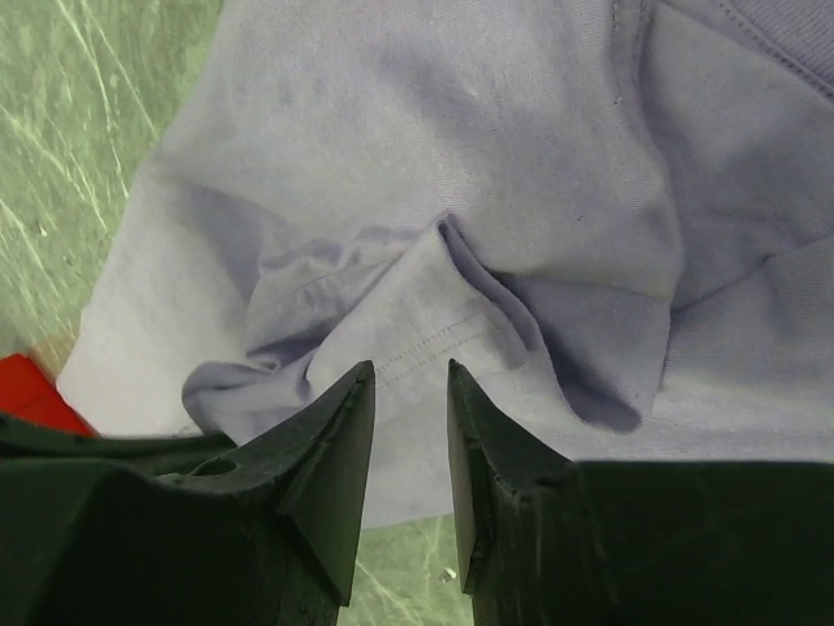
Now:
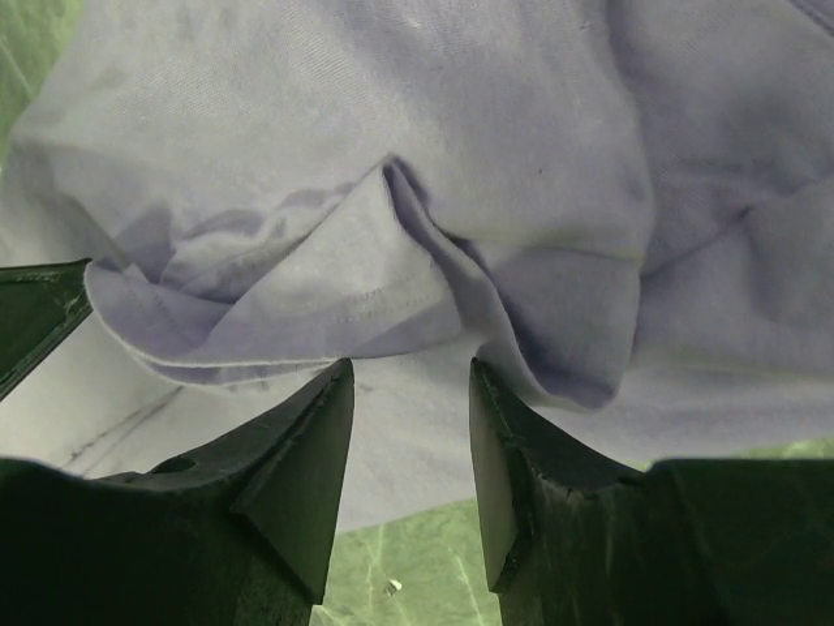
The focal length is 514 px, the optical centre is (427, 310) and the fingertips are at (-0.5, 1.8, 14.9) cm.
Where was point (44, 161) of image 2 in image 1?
[163, 191]
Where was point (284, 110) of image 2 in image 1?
[362, 160]
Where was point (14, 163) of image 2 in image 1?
[139, 192]
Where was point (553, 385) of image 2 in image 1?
[591, 406]
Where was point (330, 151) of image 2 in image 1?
[398, 196]
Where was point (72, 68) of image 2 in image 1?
[192, 120]
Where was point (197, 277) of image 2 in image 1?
[287, 296]
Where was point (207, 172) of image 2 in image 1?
[298, 208]
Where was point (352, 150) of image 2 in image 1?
[417, 195]
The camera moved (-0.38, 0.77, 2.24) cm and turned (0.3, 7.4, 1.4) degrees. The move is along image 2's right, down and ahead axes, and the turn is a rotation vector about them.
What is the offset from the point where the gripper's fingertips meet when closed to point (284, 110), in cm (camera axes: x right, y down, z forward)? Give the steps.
Same point in image 1: (362, 160)
Lens distortion: small
With the camera's turn undone = (362, 160) rotated by (-0.3, -7.4, -1.4) degrees = (289, 162)
Parallax in y = 162 - 110 = 52 px
Pixels from centre = 162 - 310 = -148 px
Depth = (focal length · move down - pixels from centre · move ahead) / parallax = (514 · 0.77 - (-148) · 2.24) / 52 = (395.78 - (-331.52)) / 52 = 727.3 / 52 = 14.0 cm
Right of the camera = (x - centre x) · depth / focal length = (284 - 427) · 14.0 / 514 = -3.9 cm
Down from the camera = (y - centre y) · depth / focal length = (110 - 310) · 14.0 / 514 = -5.4 cm
From the fingertips = (right, down, depth) - fingertips = (-3.9, -5.4, 14.0) - (-0.5, 1.8, 14.9) = (-3.4, -7.2, -0.9) cm
If I closed now, would that point be between the fingertips? no
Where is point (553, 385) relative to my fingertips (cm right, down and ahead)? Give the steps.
Same point in image 1: (591, 406)
Lens distortion: small
With the camera's turn undone = (591, 406) rotated by (-0.3, -7.4, -1.4) degrees = (523, 403)
Parallax in x = 523 - 553 = -30 px
Pixels from centre = 523 - 427 = 96 px
Depth = (focal length · move right - pixels from centre · move ahead) / parallax = (514 · (-0.38) - 96 · 2.24) / (-30) = (-195.32 - 215.04) / (-30) = -410.36 / (-30) = 13.7 cm
Right of the camera = (x - centre x) · depth / focal length = (553 - 427) · 13.7 / 514 = 3.4 cm
Down from the camera = (y - centre y) · depth / focal length = (385 - 310) · 13.7 / 514 = 2.0 cm
From the fingertips = (right, down, depth) - fingertips = (3.4, 2.0, 13.7) - (-0.5, 1.8, 14.9) = (3.9, 0.2, -1.2) cm
If I closed now, would that point be between the fingertips? maybe
